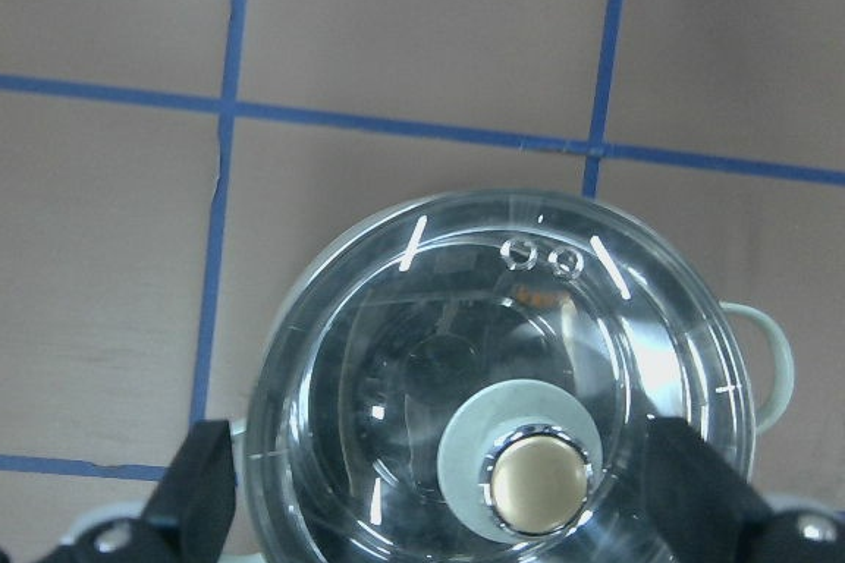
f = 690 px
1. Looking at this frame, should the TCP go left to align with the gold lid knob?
no
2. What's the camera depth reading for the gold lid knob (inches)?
10.3 inches
